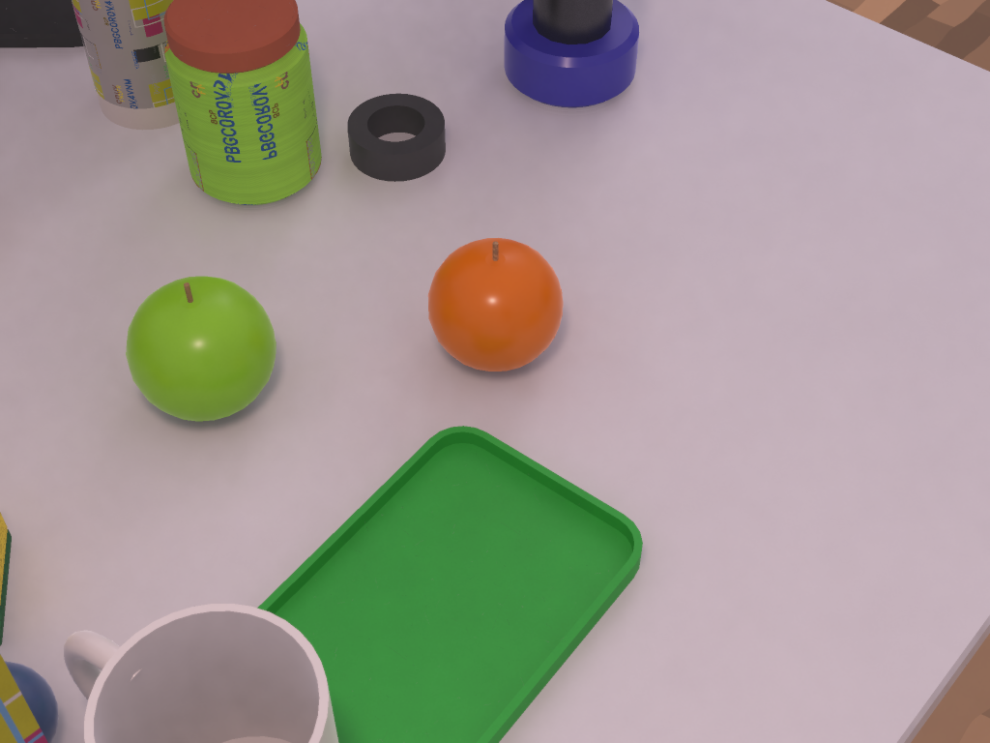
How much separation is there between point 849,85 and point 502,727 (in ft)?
1.533

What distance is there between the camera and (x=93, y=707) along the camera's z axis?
434 mm

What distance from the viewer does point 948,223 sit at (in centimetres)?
72.7

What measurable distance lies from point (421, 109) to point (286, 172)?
0.295 feet

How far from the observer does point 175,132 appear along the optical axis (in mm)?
778

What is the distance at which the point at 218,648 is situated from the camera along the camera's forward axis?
0.475 meters

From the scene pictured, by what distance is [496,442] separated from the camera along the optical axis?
61.3 centimetres

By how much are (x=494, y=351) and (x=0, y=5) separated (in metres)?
0.438

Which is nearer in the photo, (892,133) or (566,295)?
(566,295)

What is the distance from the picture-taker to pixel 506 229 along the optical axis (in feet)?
2.373

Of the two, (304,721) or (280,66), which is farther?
(280,66)

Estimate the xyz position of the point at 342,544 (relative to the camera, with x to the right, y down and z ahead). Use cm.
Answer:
(-6.6, 7.4, 58.5)

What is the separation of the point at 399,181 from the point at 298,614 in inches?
10.99

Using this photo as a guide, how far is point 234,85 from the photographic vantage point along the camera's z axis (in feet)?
2.201

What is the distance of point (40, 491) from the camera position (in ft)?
1.997

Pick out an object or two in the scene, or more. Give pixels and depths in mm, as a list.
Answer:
- mug (203,681): 489 mm
- tray (456,592): 570 mm

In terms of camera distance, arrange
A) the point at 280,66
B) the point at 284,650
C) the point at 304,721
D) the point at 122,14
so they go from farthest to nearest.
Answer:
the point at 122,14 → the point at 280,66 → the point at 304,721 → the point at 284,650

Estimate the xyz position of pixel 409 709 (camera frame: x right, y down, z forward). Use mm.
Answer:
(-34, 133, 534)
